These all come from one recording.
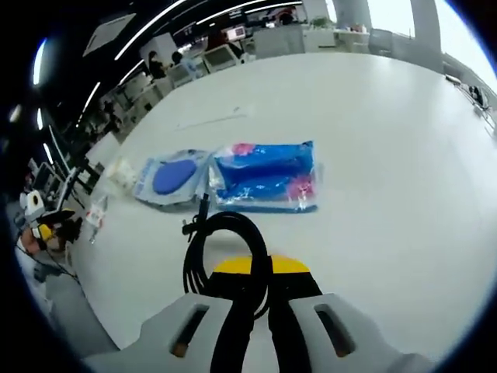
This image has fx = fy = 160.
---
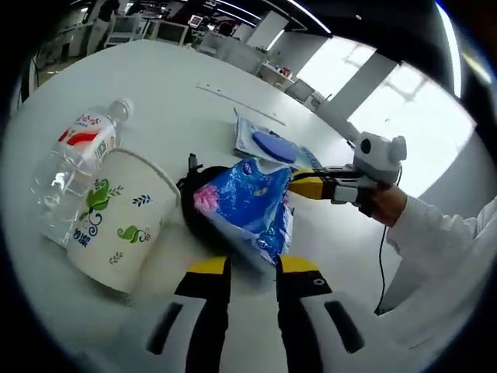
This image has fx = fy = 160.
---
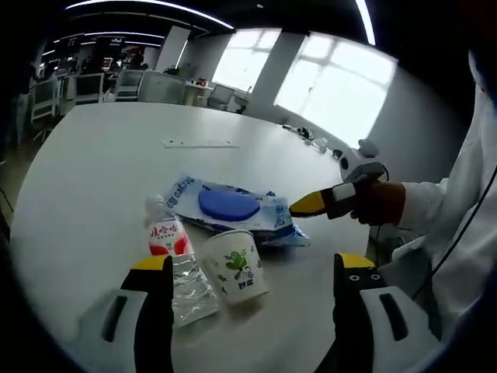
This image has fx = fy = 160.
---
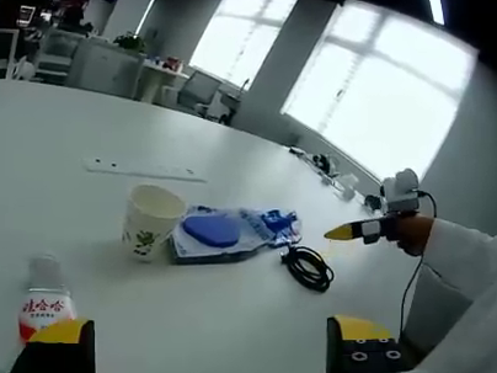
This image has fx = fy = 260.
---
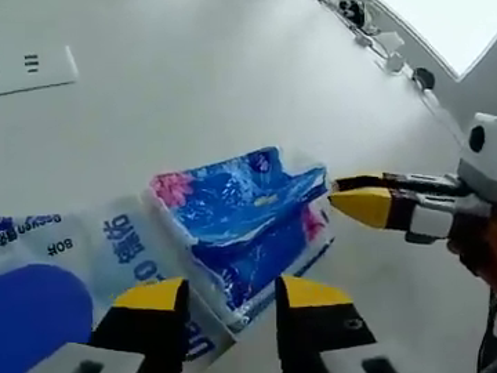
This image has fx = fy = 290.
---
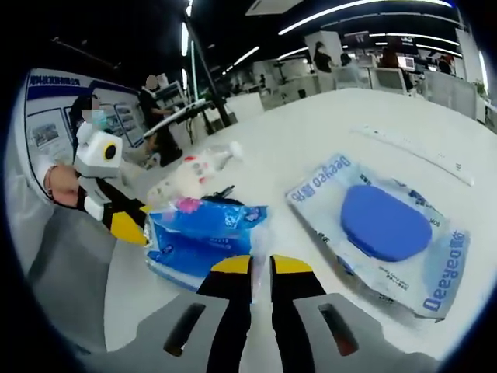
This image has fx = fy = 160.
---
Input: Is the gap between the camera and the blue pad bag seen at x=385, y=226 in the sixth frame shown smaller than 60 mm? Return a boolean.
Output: false
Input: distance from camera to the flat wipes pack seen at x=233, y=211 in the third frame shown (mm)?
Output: 261 mm
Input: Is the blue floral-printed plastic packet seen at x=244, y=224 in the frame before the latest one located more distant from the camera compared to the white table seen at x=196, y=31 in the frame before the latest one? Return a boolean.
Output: false
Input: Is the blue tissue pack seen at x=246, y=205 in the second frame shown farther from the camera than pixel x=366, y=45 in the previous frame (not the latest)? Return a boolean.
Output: false
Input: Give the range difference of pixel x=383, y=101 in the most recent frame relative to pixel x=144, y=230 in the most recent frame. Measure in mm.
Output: 281 mm
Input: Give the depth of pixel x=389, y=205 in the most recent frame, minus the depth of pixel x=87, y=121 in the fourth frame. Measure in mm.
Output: -452 mm
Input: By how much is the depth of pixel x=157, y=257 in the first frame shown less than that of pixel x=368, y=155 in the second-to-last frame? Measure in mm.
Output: 196 mm
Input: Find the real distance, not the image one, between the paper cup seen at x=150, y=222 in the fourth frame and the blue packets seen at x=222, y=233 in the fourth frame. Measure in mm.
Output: 175 mm
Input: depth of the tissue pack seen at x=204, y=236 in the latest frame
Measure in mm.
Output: 134 mm
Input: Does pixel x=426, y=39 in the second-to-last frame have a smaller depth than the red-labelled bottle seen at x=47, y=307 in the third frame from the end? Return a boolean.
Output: false
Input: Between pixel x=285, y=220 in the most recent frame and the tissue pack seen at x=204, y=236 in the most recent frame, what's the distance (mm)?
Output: 90 mm
